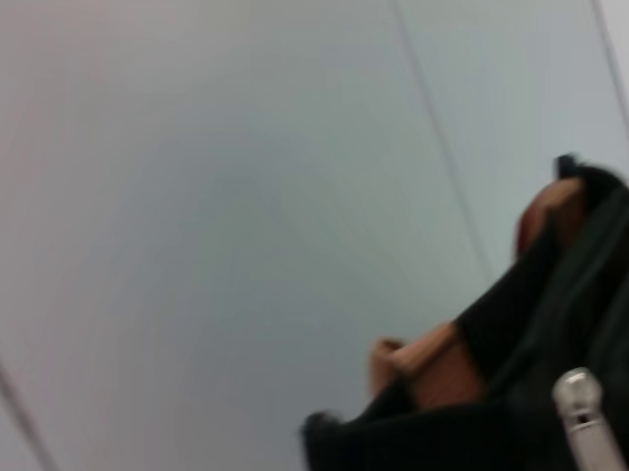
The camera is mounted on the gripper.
Report the depth value at point <219, 231>. I need it in mm.
388
How far is point <588, 18> from where the picture was taken, in mm?
752
Point <439, 159> vs point <87, 396>: is the first one nearer the camera?
no
Find the distance between point <377, 257> and the camera. I need it in mm.
478
